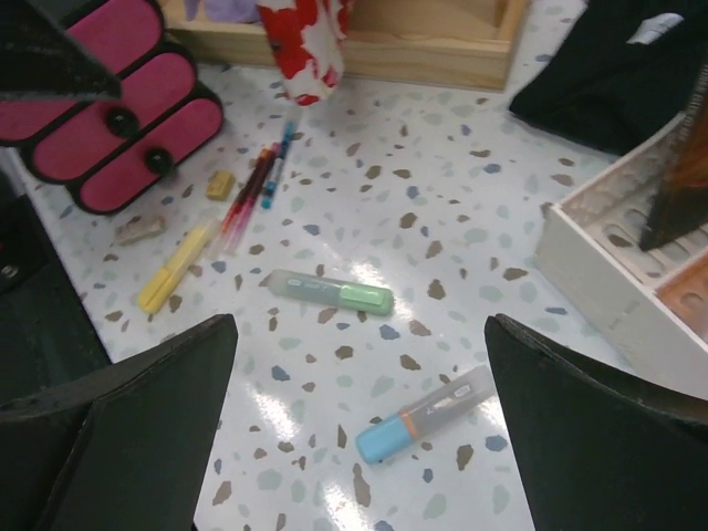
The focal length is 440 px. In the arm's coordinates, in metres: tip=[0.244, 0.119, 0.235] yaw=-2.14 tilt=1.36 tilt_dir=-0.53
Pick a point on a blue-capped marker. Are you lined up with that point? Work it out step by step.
Blue-capped marker: at (426, 413)
Going straight down, the gripper lands at: (418, 419)
Error right in the image ≈ 0.007 m
Error up in the image ≈ 0.004 m
Image right, in the arm's axes = (cos(yaw), sin(yaw)) = (cos(-2.14), sin(-2.14)) = (-0.539, -0.842)
Image up, in the arm's axes = (-sin(yaw), cos(yaw)) = (0.842, -0.539)
Move = error right * image right + error up * image up = 0.007 * (-0.539, -0.842) + 0.004 * (0.842, -0.539) = (0.000, -0.008) m
Target = tip + move = (0.244, 0.119) + (0.000, -0.008) = (0.244, 0.111) m
Distance to move = sqrt(0.000^2 + (-0.008)^2) = 0.008 m
Lined up (within 0.02 m)? 0.008 < 0.02, so yes
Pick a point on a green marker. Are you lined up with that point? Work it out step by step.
Green marker: at (332, 292)
Going straight down, the gripper lands at: (418, 419)
Error right in the image ≈ -0.071 m
Error up in the image ≈ 0.113 m
Image right, in the arm's axes = (cos(yaw), sin(yaw)) = (cos(-2.14), sin(-2.14)) = (-0.539, -0.842)
Image up, in the arm's axes = (-sin(yaw), cos(yaw)) = (0.842, -0.539)
Move = error right * image right + error up * image up = -0.071 * (-0.539, -0.842) + 0.113 * (0.842, -0.539) = (0.133, -0.001) m
Target = tip + move = (0.244, 0.119) + (0.133, -0.001) = (0.377, 0.118) m
Distance to move = sqrt(0.133^2 + (-0.001)^2) = 0.133 m
Lined up (within 0.02 m)? 0.133 >= 0.02, so no
